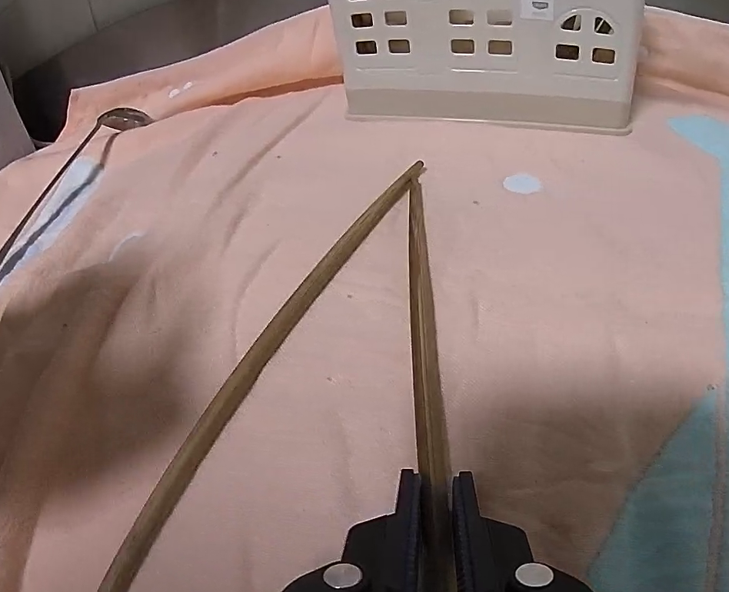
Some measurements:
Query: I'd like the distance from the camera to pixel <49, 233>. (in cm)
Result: 30.8 cm
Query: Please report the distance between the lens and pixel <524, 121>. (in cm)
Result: 27.3 cm
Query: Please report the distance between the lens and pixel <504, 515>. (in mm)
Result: 112 mm
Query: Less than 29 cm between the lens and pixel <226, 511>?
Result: Yes
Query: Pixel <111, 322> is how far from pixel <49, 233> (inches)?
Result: 6.9 in
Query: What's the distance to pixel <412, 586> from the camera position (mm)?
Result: 73 mm
